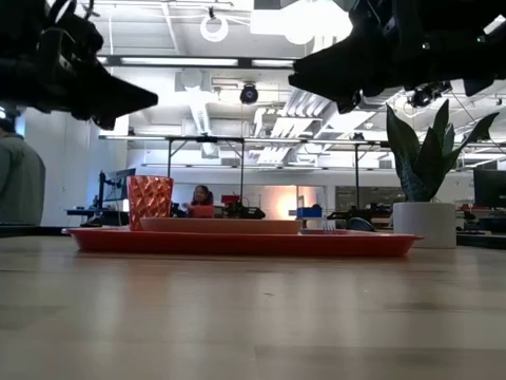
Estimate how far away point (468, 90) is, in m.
0.39
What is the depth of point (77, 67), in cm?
37.2
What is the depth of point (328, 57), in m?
0.36
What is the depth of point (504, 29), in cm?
36.3
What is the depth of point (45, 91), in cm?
32.7
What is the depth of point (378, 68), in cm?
35.0
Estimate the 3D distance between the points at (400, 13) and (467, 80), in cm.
16.3
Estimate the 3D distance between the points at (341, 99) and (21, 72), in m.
0.36
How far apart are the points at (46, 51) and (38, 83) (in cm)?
3.1
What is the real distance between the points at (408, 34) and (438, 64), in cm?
10.0
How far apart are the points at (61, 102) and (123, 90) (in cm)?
6.9
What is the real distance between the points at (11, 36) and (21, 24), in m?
0.02
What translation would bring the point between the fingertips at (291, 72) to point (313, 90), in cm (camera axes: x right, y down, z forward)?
2.9, 1.5, 1.8
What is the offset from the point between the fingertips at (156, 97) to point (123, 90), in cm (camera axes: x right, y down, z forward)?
-3.4, -0.5, -1.4
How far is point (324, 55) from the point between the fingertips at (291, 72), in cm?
4.0
